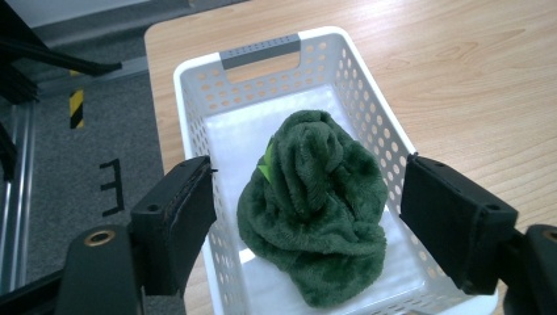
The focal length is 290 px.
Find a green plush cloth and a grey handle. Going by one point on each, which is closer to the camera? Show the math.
Green plush cloth: pixel (314, 196), depth ≈ 19.6 cm
Grey handle: pixel (237, 57), depth ≈ 27.3 cm
Compare the depths: 19.6 < 27.3
Closer: green plush cloth
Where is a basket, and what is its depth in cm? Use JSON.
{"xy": [233, 113], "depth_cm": 32.7}
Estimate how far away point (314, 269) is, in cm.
21.3
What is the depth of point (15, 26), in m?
0.982
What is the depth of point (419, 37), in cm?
37.4
